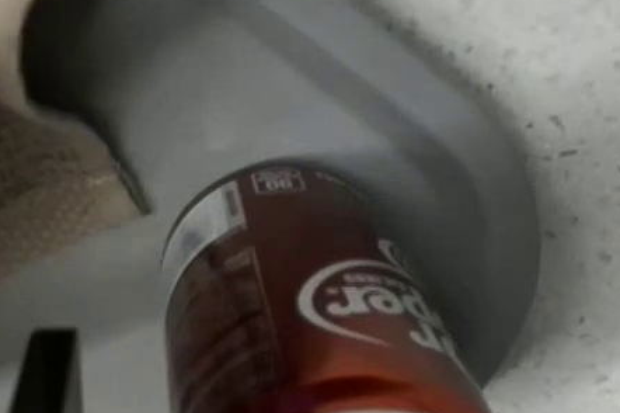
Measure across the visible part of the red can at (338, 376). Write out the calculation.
Real size ≈ 5.3 cm
Endpoints: (169, 389), (463, 368)
Apparent size = √((463 - 169)² + (389 - 368)²) = 295 px
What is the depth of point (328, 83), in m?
0.23
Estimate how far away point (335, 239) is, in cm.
20.4
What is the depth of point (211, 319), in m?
0.20
